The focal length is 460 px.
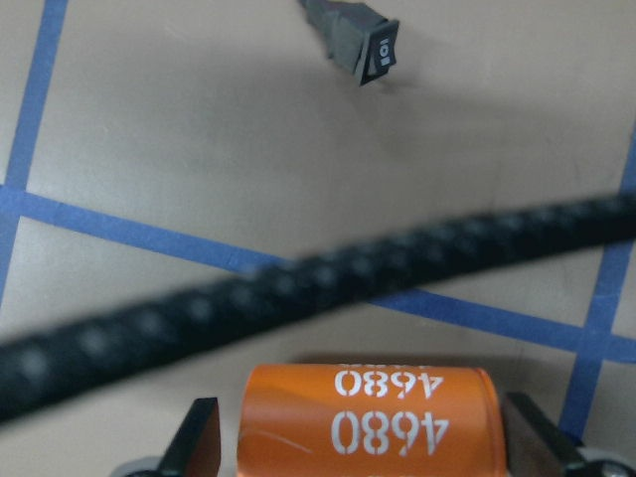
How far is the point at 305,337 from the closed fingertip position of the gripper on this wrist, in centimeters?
3.6

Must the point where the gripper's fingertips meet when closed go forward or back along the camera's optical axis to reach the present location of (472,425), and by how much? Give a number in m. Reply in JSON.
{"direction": "back", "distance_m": 0.024}

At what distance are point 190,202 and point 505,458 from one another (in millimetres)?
145

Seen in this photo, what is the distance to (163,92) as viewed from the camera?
0.188 metres

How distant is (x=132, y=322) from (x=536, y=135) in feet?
0.579

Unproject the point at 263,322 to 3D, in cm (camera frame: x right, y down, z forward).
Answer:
(-2.3, 3.3, 18.6)

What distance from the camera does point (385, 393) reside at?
14.2 cm

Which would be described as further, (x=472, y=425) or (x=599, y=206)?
(x=599, y=206)

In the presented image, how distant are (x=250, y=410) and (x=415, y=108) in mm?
125

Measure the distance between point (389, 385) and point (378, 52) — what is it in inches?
4.41

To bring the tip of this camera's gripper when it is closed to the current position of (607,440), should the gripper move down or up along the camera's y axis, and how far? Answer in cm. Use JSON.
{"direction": "down", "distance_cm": 1.9}

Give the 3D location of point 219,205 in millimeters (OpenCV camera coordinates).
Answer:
(-41, -14, 187)

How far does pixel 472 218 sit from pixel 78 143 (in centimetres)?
16.3

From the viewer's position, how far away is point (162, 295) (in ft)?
0.620

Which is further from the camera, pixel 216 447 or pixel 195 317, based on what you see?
pixel 195 317

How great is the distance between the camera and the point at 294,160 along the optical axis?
0.604ft

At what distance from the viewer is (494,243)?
0.585 feet

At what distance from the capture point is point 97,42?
0.190m

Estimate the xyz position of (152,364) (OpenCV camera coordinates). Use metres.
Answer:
(-0.069, 0.051, 0.189)

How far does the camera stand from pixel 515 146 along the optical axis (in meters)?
0.177

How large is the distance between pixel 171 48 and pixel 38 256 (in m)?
0.103

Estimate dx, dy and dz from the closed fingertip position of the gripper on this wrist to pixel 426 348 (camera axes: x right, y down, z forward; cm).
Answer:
(2.9, -1.5, 2.1)

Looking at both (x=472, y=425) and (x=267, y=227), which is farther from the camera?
(x=267, y=227)

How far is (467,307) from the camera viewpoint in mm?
179

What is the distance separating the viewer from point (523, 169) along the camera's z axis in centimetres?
17.7
